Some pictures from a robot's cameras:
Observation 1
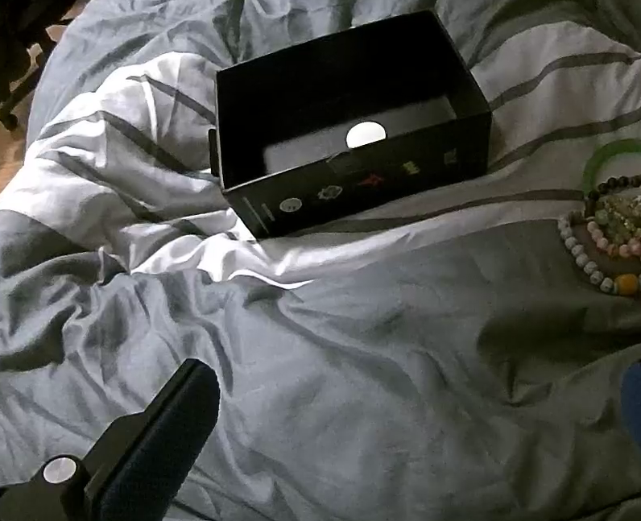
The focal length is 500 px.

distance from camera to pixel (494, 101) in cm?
34.4 centimeters

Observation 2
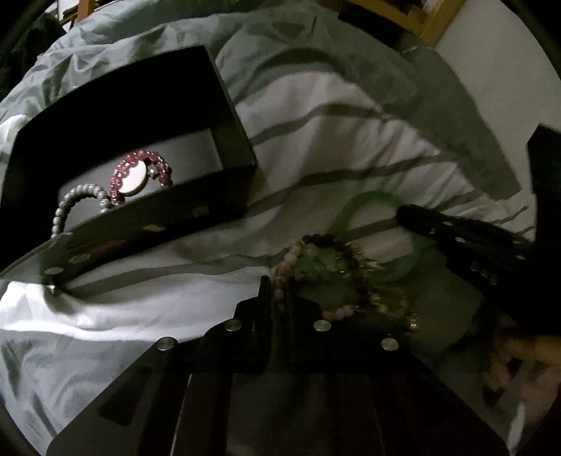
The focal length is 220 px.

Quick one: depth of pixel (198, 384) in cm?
5.1 centimeters

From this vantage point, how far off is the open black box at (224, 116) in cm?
10.7 centimeters

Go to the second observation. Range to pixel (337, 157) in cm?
15.0 centimeters

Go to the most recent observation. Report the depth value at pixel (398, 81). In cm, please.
23.8 centimeters

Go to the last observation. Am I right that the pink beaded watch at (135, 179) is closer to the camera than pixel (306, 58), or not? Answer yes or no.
yes

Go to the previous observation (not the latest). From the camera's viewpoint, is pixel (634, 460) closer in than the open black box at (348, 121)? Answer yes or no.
yes

